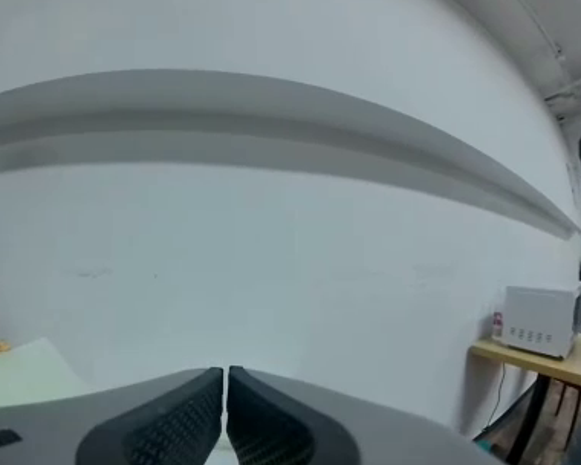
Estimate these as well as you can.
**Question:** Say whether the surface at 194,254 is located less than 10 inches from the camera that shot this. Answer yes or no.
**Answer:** no

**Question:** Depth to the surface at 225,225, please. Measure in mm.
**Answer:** 559

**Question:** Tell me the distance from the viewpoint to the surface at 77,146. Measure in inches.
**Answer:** 17.2

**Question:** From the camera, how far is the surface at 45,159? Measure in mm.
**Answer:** 394

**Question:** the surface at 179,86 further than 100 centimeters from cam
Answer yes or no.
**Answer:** no

